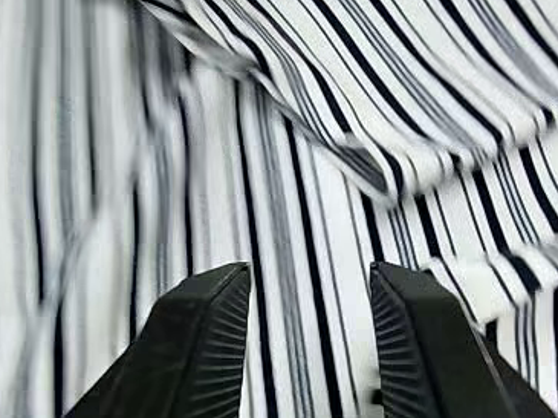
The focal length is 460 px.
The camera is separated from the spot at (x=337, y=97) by 17.9 centimetres.
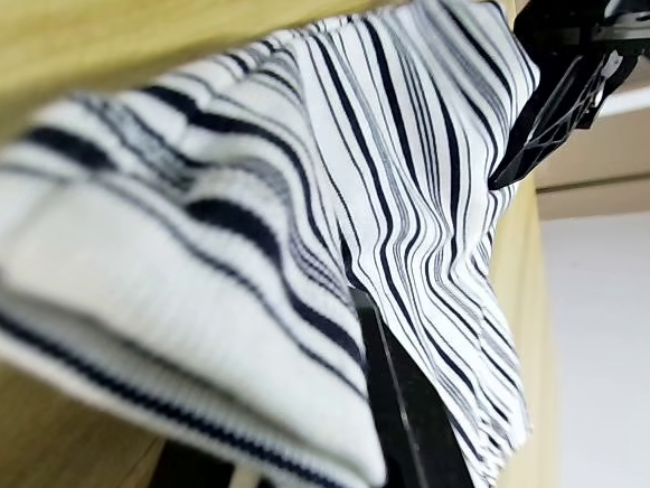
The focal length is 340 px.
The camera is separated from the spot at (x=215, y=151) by 8.4 centimetres.
